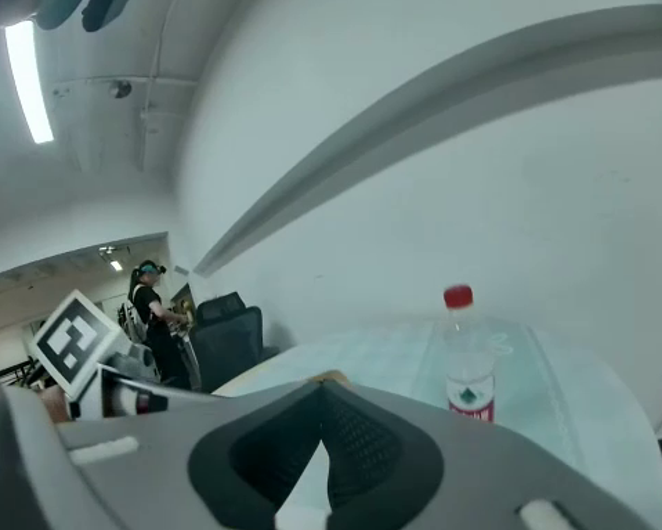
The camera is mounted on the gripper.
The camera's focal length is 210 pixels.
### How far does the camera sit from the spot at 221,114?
122.6 cm, roughly.

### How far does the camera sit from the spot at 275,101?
86.2 cm, roughly.

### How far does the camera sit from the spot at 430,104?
60.3 cm, roughly.

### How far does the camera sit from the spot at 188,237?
233.5 cm, roughly.

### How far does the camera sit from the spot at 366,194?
85.3 cm, roughly.

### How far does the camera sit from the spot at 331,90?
66.8 cm, roughly.

